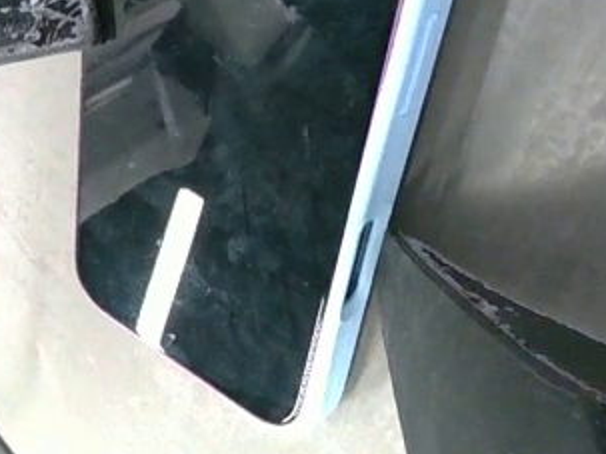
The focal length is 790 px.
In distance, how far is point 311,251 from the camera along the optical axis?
0.149m

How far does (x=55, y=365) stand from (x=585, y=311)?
19.0cm

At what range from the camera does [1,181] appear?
0.249 m

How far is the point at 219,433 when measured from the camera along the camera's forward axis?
217mm

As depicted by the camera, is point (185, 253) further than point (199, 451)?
No

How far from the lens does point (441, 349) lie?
0.114 m

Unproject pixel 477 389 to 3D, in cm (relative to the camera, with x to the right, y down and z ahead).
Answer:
(2.1, 1.9, 10.1)

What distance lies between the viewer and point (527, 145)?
0.427 ft

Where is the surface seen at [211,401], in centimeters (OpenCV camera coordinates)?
(-2.5, 4.6, 21.5)

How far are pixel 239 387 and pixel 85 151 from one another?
0.065m

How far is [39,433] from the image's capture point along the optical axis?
0.985 feet

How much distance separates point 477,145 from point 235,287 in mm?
59

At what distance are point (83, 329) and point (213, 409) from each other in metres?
0.057

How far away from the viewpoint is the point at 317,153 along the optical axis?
139 millimetres

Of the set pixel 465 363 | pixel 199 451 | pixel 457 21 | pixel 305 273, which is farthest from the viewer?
pixel 199 451

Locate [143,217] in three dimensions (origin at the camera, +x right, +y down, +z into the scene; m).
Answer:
(-0.036, -0.002, 0.176)

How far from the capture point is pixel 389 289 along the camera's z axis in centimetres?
14.1

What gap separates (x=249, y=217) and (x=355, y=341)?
1.32 inches

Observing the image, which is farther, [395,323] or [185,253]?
[185,253]

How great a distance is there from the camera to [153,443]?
24.4 centimetres

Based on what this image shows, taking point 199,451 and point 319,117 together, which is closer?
point 319,117

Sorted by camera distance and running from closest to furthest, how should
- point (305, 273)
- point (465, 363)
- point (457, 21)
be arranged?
point (465, 363) → point (457, 21) → point (305, 273)
